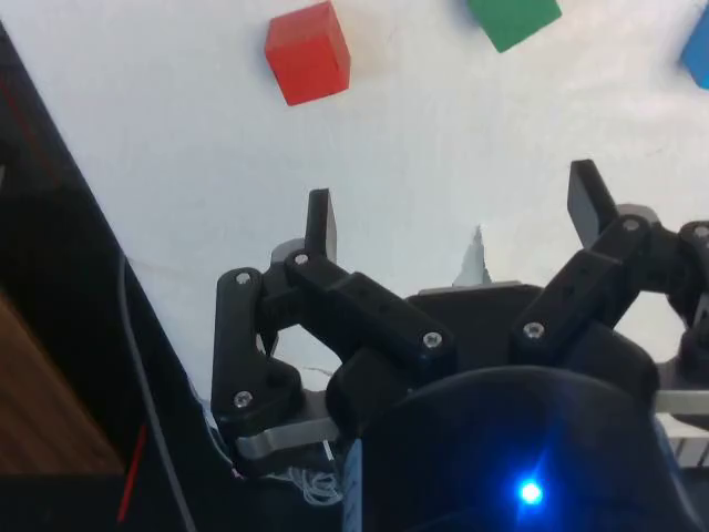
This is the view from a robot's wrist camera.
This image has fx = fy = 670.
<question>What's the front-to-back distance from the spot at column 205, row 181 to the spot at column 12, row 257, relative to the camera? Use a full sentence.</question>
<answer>Seen from the camera, the spot at column 12, row 257 lies further off than the spot at column 205, row 181 by about 4 ft.</answer>
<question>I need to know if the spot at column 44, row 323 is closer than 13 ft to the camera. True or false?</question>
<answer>true</answer>
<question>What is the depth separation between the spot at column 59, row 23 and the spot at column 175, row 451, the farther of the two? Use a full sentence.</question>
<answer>Behind the spot at column 59, row 23, at a greater camera distance, sits the spot at column 175, row 451, by 2 ft.</answer>
